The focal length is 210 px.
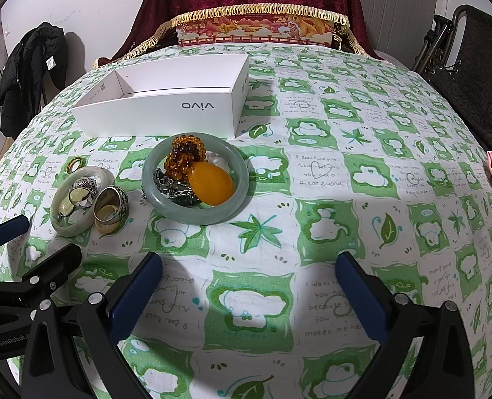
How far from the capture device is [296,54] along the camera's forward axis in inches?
12.45

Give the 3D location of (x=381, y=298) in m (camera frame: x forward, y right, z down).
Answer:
(0.063, 0.054, 0.040)

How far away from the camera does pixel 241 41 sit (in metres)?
0.41

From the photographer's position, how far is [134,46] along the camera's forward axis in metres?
0.40

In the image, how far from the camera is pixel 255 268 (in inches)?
4.29

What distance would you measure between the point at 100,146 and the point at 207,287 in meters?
0.18

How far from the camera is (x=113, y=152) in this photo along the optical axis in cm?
16.9

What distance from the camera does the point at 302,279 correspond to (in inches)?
4.12

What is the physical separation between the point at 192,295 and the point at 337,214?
0.332ft

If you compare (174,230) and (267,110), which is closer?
(174,230)

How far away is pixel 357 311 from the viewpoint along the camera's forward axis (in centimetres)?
7.5

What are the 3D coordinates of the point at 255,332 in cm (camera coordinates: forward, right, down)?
(8.9, 0.4, 6.7)

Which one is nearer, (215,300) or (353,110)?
(215,300)

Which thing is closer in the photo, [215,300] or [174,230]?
[215,300]

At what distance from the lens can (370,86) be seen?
0.25 metres

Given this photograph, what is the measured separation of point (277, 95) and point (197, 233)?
180 mm

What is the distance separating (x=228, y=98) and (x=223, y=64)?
0.10 meters
